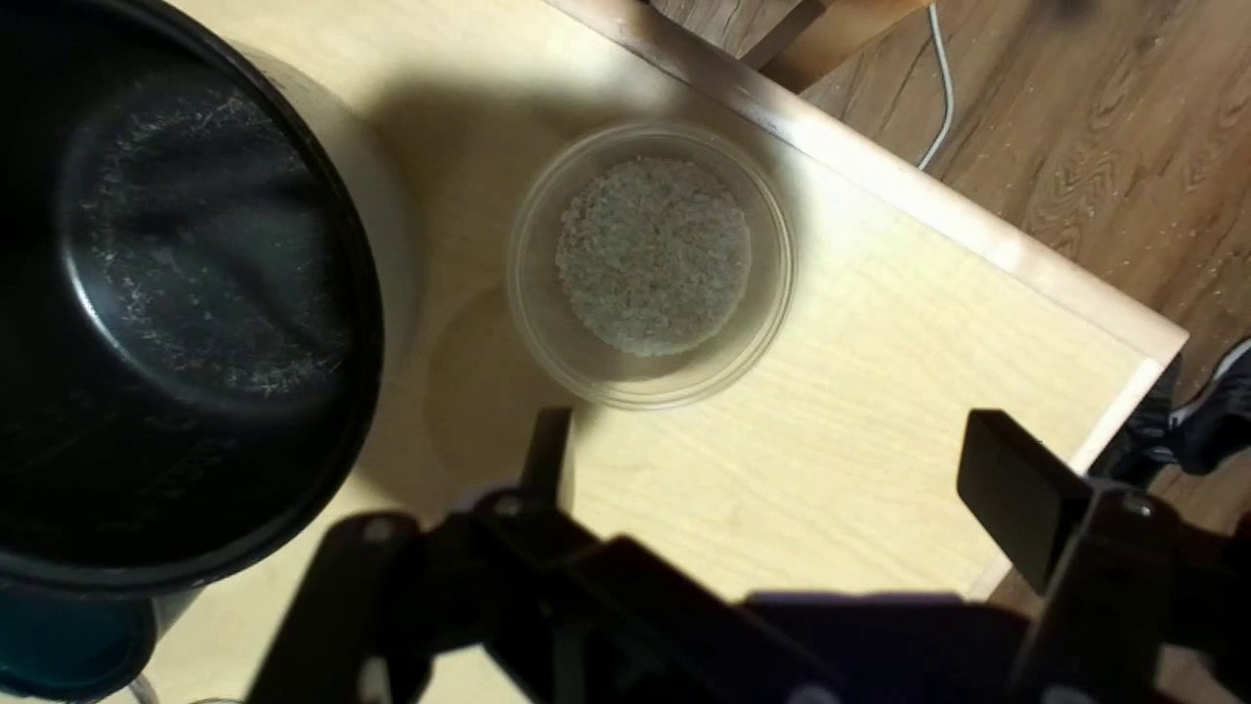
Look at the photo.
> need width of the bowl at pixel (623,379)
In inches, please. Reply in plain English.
Looks like 6.2 inches.
